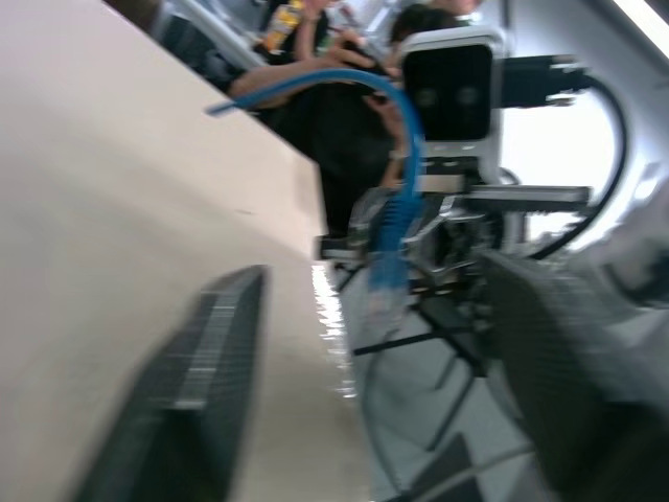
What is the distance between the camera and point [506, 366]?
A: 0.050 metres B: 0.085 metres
B: 0.085 metres
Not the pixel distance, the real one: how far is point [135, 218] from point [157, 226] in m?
0.015 metres
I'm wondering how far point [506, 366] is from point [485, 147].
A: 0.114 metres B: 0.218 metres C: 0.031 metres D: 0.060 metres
A: 0.114 metres
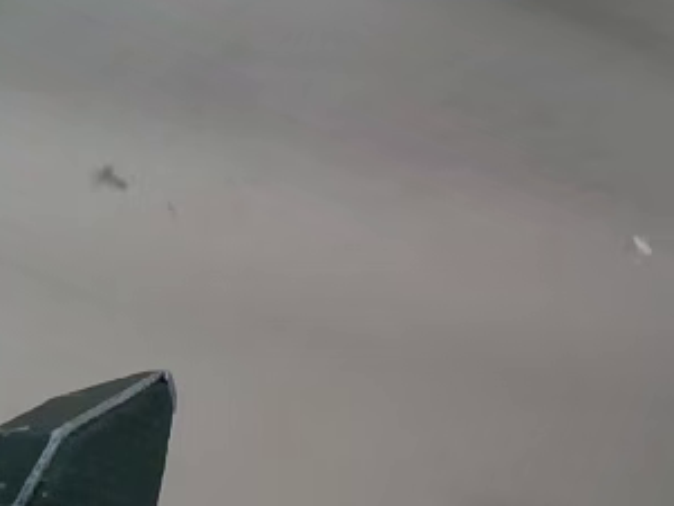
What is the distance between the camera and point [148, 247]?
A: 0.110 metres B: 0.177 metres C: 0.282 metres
B: 0.177 metres
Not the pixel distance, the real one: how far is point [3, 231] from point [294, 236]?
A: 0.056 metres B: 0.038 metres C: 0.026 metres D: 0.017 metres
A: 0.056 metres
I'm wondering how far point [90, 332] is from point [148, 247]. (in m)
0.024 metres
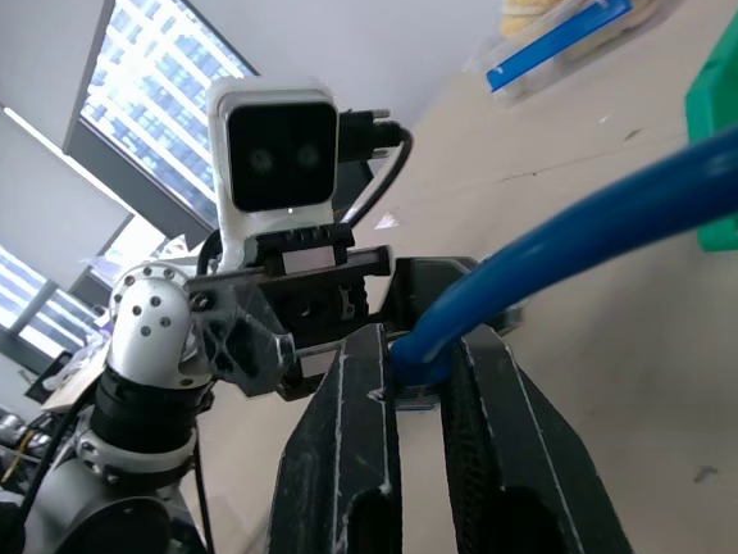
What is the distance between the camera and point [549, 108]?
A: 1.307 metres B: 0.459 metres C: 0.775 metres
B: 0.459 metres
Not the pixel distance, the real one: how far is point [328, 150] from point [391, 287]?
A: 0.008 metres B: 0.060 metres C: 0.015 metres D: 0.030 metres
B: 0.060 metres
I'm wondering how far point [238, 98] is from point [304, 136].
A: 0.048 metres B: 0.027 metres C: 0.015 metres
B: 0.027 metres
